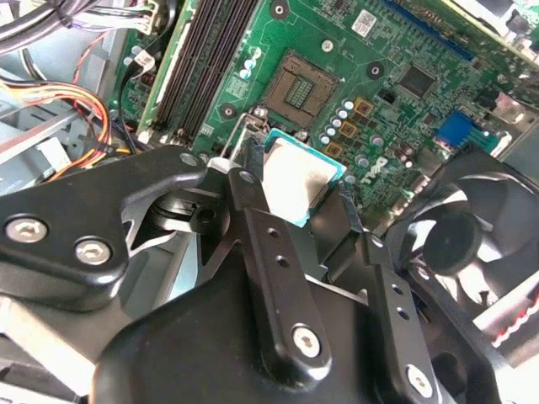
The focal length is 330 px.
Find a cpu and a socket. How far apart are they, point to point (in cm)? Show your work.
Cpu: at (302, 180), depth ≈ 14.9 cm
Socket: at (301, 83), depth ≈ 23.2 cm
Offset in the image plane ≈ 7.3 cm
Depth offset = 23.2 - 14.9 = 8.3 cm
Straight-line distance = sqrt(offset in the image plane^2 + depth offset^2) = sqrt(7.3^2 + 8.3^2) = 11.1 cm
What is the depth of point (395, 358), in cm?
7.1
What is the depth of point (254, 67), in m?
0.23
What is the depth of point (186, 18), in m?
0.19
